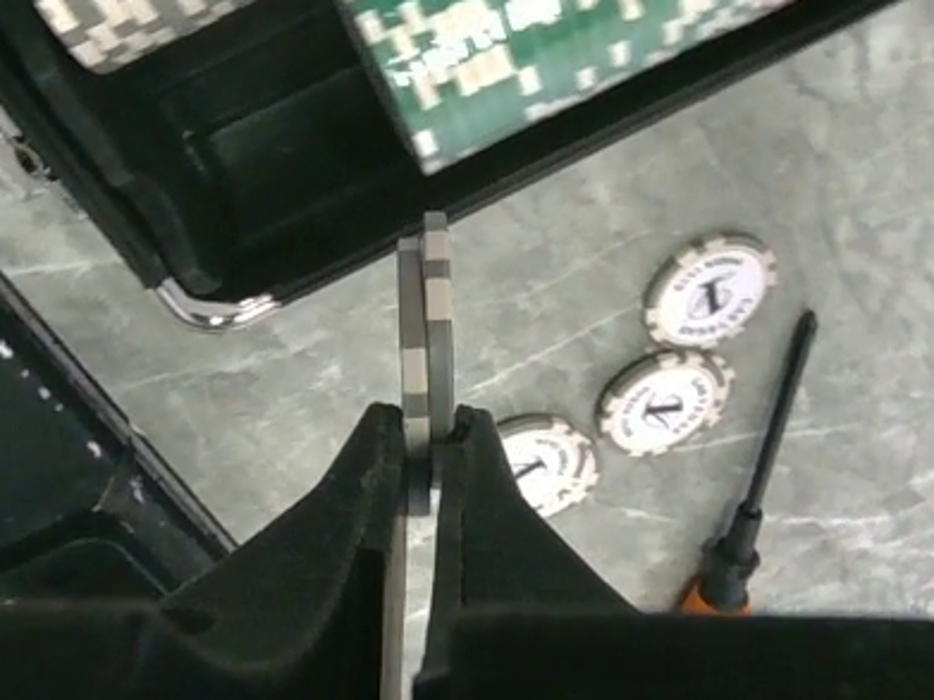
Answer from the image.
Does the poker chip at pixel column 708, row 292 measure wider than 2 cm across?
yes
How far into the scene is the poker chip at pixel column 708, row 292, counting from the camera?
28.7 cm
